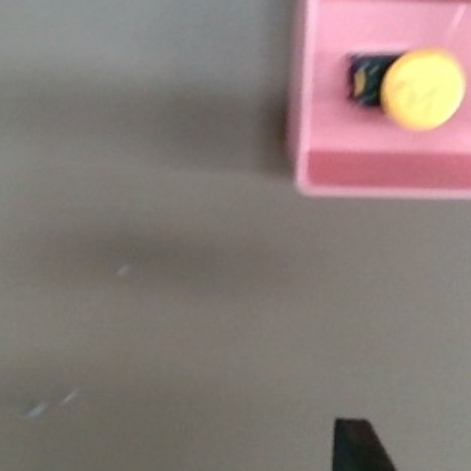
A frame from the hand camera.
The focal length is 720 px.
<question>In a per-half count of items, which half's total, left or right, does the yellow button @ 423,85 add to?</question>
<answer>right</answer>
<question>As a diptych made by cutting this image in two, which panel omits the yellow button @ 423,85, left or right?</question>
<answer>left</answer>
